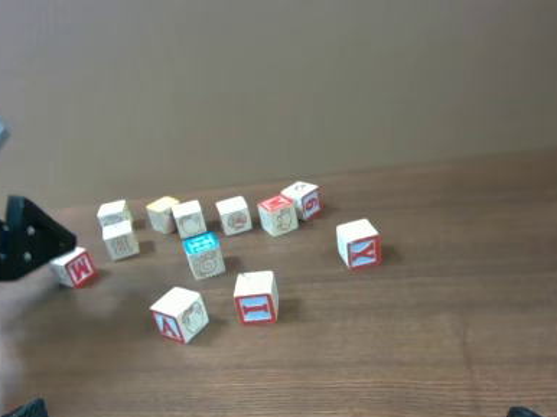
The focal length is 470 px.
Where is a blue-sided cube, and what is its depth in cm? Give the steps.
Position in the image: (202, 246)
Edge pixels: (198, 236), (210, 276)
Size in the image = √((210 − 198)² + (276 − 236)²) = 42 px
Physical size ≈ 3.9 cm
Distance = focal length × physical size / size in the image = 470 × 3.9 / 42 = 43.6 cm
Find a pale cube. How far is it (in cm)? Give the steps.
Position in the image: (231, 208)
Edge pixels: (230, 198), (239, 233)
Size in the image = √((239 − 230)² + (233 − 198)²) = 36 px
Physical size ≈ 3.9 cm
Distance = focal length × physical size / size in the image = 470 × 3.9 / 36 = 50.9 cm
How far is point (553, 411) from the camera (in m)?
0.262
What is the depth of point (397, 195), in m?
0.513
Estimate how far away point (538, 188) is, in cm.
47.3
